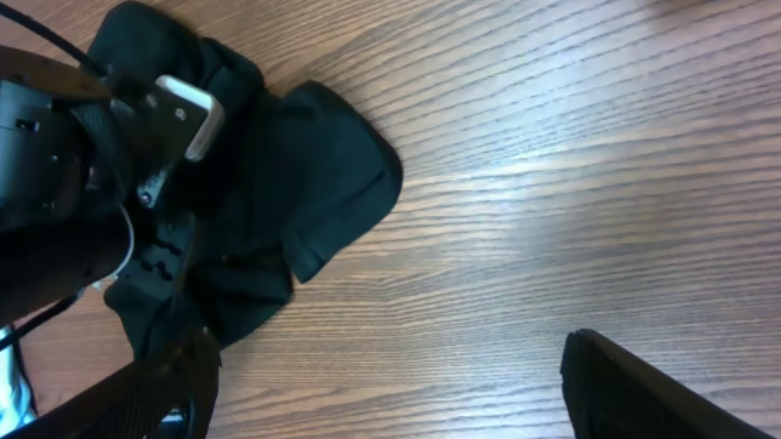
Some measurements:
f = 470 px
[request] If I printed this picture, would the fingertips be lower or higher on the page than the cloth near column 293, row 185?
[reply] lower
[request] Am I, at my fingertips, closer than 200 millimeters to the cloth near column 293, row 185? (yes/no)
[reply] no
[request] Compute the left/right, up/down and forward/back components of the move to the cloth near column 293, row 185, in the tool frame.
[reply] 80 millimeters to the left / 88 millimeters down / 271 millimeters forward
